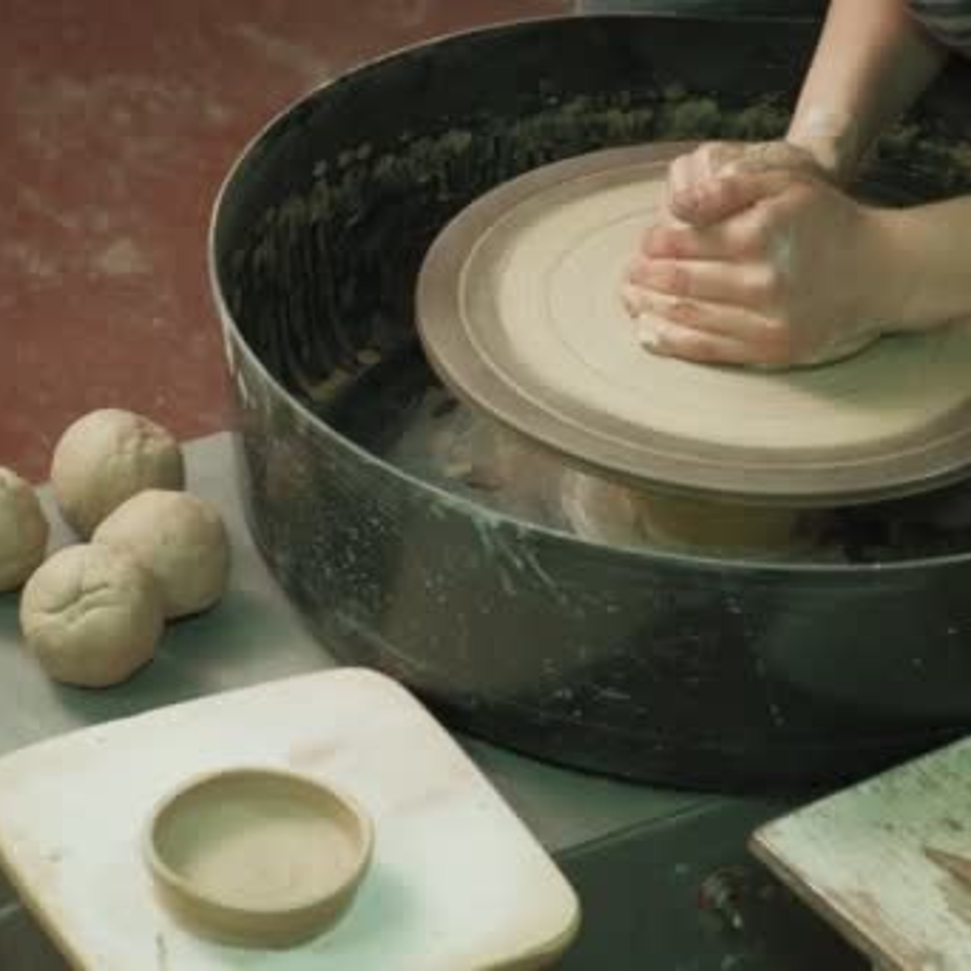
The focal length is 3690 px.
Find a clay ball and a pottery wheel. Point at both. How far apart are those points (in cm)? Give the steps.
Clay ball: at (92, 614), depth ≈ 182.9 cm
Pottery wheel: at (702, 415), depth ≈ 188.3 cm
Gap across the image ≈ 32.1 cm
Depth gap = 188.3 − 182.9 = 5.4 cm
Total distance = √(gap across the image² + depth gap²) = √(32.1² + 5.4²) = 32.6 cm
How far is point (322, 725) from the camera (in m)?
1.767
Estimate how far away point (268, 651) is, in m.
1.906
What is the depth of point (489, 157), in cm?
223.8
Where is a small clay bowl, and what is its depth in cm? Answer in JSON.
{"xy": [256, 856], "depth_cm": 166.3}
